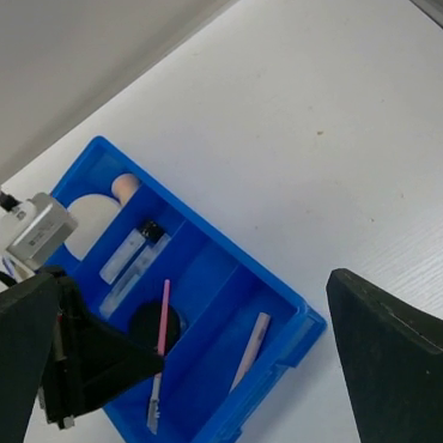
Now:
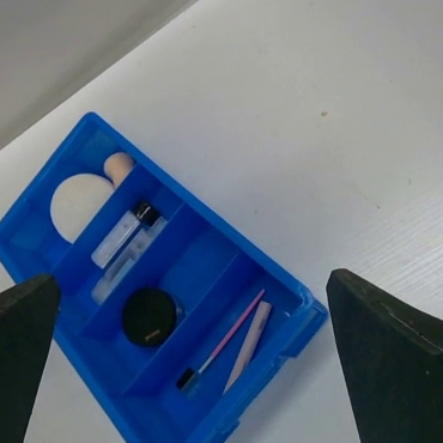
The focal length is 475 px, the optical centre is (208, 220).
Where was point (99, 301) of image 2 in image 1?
[107, 315]
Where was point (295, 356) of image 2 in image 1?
[294, 366]
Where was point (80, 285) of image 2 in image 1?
[89, 301]
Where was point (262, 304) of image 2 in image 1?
[262, 315]
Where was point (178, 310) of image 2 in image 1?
[182, 323]
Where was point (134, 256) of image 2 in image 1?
[139, 272]
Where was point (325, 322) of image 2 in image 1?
[323, 332]
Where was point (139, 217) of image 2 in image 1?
[145, 234]
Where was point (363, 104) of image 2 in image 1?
[357, 123]
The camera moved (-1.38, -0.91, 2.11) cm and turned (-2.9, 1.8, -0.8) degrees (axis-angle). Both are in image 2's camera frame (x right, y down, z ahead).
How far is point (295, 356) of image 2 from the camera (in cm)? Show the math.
In image 1: (294, 366)
Lens distortion: small
Without the rotation = (294, 366) rotated by (2.9, -1.8, 0.8) degrees = (276, 340)
Shift in x = 276 - 295 = -19 px
Pixels from centre = 276 - 208 = 68 px
Depth = (focal length * move right - pixels from centre * move ahead) / shift = (475 * (-1.38) - 68 * 2.11) / (-19) = (-655.5 - 143.48) / (-19) = -798.98 / (-19) = 42.1 cm
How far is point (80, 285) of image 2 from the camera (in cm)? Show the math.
In image 1: (89, 301)
Lens distortion: small
Without the rotation = (89, 301) rotated by (2.9, -1.8, 0.8) degrees = (73, 275)
Shift in y = 275 - 285 = -10 px
Pixels from centre = 275 - 220 = 55 px
Depth = (focal length * move down - pixels from centre * move ahead) / shift = (475 * (-0.91) - 55 * 2.11) / (-10) = (-432.25 - 116.05) / (-10) = -548.3 / (-10) = 54.8 cm
